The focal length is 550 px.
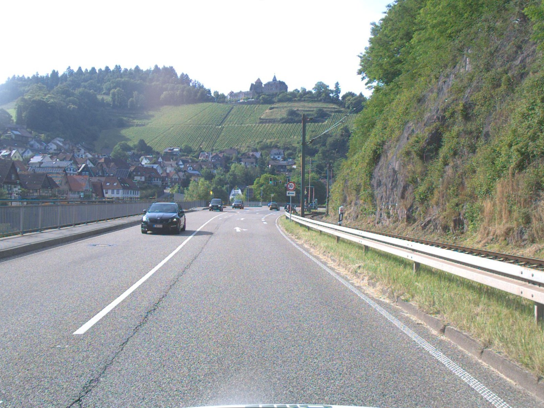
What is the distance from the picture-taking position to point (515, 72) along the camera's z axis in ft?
87.5

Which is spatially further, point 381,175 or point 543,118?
point 381,175

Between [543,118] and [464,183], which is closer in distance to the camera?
[543,118]

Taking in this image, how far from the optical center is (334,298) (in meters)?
9.01

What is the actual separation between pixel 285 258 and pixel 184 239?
312 inches

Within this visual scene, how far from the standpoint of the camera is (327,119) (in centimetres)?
3819

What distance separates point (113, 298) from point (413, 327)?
469cm

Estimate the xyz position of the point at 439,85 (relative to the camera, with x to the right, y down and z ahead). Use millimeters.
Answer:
(10761, -7241, 35415)

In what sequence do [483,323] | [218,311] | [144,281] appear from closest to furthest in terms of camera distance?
[483,323] < [218,311] < [144,281]

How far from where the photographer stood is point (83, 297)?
29.0 ft

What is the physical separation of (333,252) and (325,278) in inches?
145

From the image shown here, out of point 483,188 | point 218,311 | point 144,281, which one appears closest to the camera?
point 218,311

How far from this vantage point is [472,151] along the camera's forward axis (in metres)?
29.0

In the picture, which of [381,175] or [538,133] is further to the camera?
[381,175]

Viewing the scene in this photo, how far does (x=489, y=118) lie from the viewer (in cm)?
2764

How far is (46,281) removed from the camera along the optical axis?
415 inches

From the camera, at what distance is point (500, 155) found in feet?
80.2

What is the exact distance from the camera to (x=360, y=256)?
12801 mm

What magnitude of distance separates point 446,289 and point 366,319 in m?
1.23

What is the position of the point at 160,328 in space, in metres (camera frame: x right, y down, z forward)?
(-1.35, 1.45, 6.65)

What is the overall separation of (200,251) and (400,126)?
28.6 meters

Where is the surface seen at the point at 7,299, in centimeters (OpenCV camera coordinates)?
(-426, 147, 874)

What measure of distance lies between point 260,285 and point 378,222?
32935 millimetres
